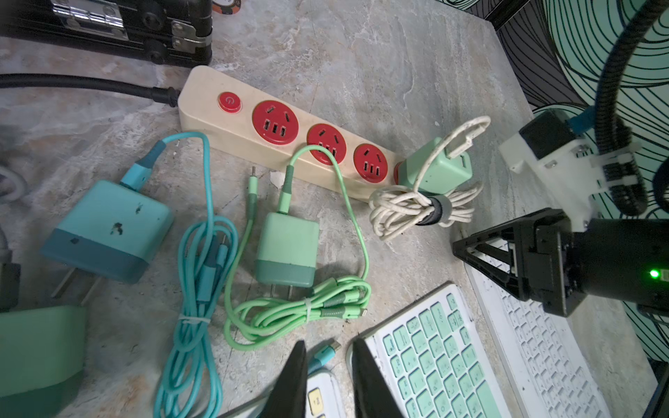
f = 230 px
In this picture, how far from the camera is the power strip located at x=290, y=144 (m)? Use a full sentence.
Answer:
The power strip located at x=290, y=144 sits 0.190 m from the camera.
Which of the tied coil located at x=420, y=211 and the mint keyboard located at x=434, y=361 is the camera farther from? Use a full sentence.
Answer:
As for the tied coil located at x=420, y=211 and the mint keyboard located at x=434, y=361, the farther away is the mint keyboard.
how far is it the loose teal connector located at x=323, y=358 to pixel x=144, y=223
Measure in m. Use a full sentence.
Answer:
A string stretched from the loose teal connector located at x=323, y=358 to pixel x=144, y=223 would measure 0.146 m.
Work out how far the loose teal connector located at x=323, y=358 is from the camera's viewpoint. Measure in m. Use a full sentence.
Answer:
The z-distance from the camera to the loose teal connector located at x=323, y=358 is 0.174 m.
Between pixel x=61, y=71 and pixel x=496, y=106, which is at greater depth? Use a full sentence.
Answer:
Of pixel x=61, y=71 and pixel x=496, y=106, the one sitting further away is pixel x=496, y=106.
